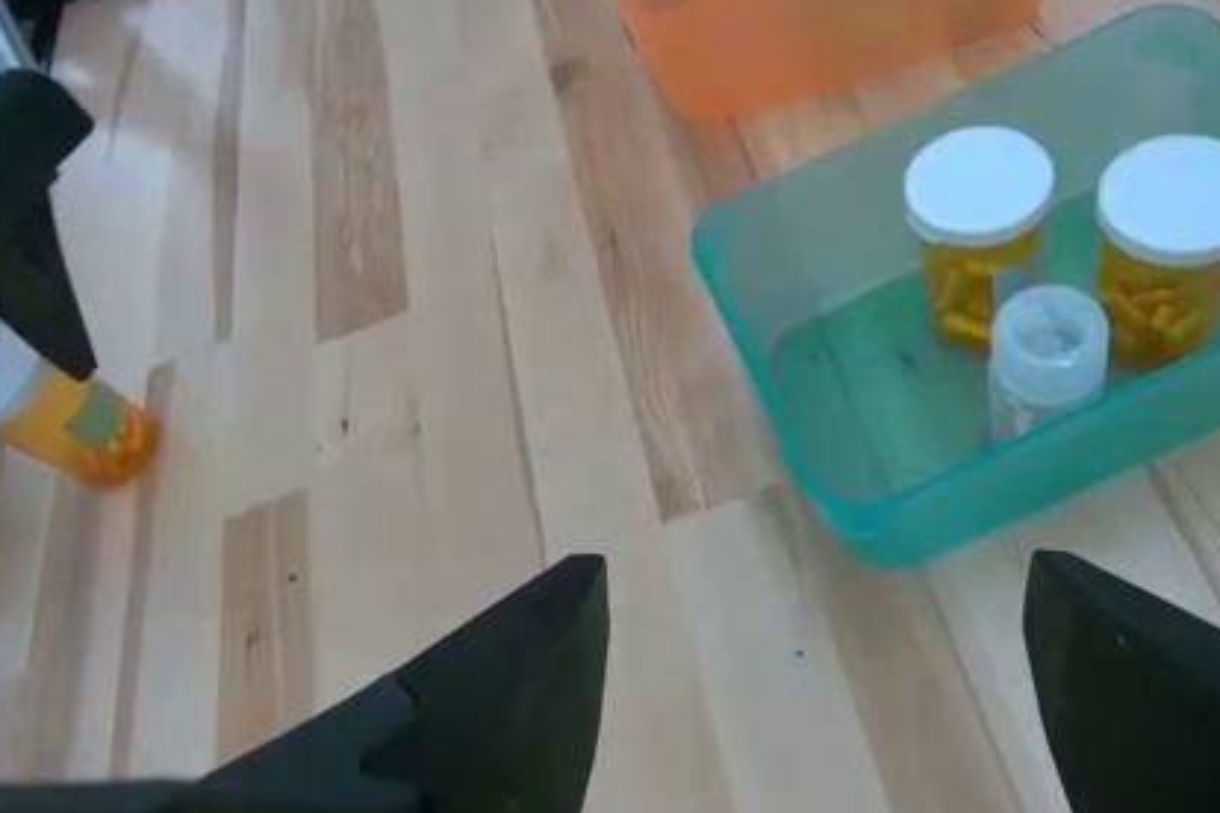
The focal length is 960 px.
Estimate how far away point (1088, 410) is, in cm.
25.7
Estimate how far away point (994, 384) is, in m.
0.280
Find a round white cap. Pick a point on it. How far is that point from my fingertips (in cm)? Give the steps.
Where the fingertips would meet: pixel (814, 599), depth ≈ 10.9 cm
Round white cap: pixel (1050, 334), depth ≈ 27.5 cm
Ahead = object depth − fingertip depth = 27.5 − 10.9 = 16.6 cm
Right of the fingertips ≈ 8.4 cm
Down from the fingertips ≈ -4.8 cm
Straight-line distance = √(ahead² + right² + down²) = √(16.6² + 8.4² + (-4.8)²) = 19.2 cm
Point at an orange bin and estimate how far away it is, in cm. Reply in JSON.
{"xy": [776, 13], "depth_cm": 39.0}
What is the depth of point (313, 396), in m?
0.414
